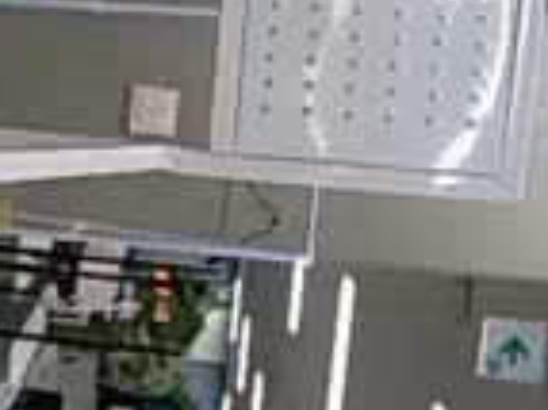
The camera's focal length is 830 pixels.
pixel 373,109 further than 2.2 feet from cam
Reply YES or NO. NO
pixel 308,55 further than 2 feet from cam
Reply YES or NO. NO
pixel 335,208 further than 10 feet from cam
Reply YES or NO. NO
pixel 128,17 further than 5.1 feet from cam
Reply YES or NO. YES
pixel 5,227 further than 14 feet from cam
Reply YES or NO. NO
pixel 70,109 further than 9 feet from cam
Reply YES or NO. NO
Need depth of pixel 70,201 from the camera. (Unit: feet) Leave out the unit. 7.2
